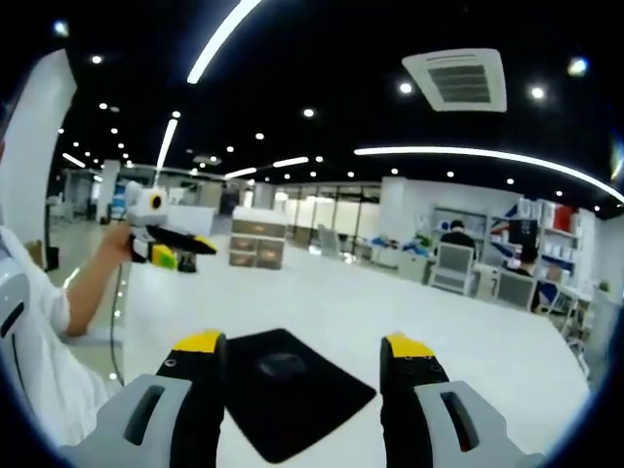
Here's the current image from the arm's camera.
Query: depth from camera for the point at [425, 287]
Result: 0.90 meters
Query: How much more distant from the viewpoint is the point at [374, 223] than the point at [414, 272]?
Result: 2.85 meters
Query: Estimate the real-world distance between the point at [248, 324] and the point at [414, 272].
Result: 2.54 meters
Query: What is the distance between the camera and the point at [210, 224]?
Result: 1.35 meters
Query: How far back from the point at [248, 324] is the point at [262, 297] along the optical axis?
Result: 0.16 meters
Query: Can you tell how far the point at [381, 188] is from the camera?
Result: 5.13 meters
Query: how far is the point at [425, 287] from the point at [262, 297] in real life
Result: 0.79 meters
